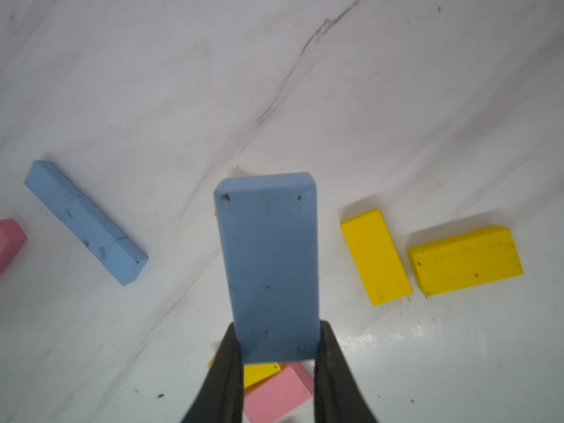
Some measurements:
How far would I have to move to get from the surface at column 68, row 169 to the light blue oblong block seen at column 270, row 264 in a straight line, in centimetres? 28.1 centimeters
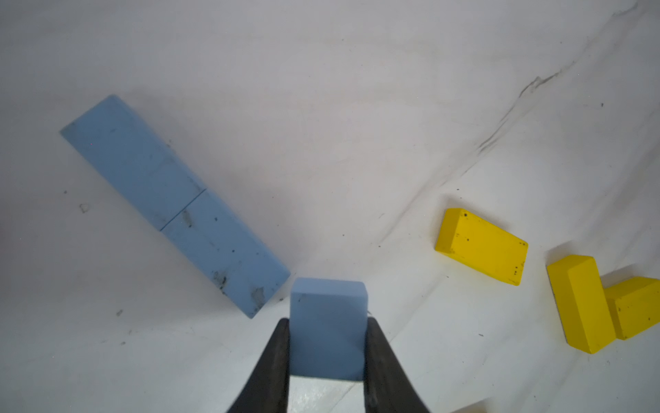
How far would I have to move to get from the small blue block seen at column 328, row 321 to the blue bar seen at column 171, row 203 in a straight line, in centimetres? 9.0 centimeters
